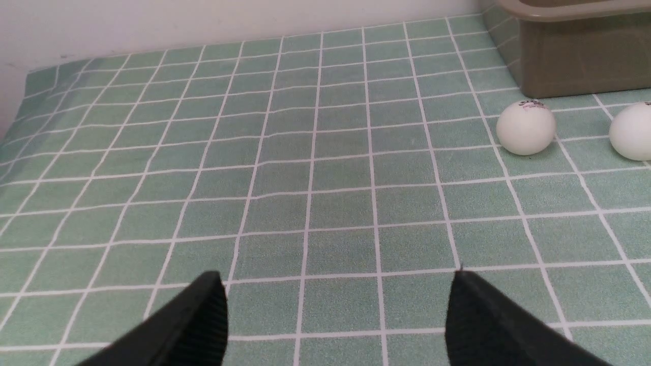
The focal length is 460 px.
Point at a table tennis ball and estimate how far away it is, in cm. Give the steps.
Position in the image: (525, 122)
Opposite edges: (517, 102), (534, 153)
Size in the image = sqrt((534 - 517)^2 + (153 - 102)^2) = 54 px
Physical size: about 3.9 cm
Distance = focal length * physical size / size in the image = 460 * 3.9 / 54 = 33.2 cm
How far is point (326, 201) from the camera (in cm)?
34.0
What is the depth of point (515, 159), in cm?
34.7
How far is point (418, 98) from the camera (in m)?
0.425
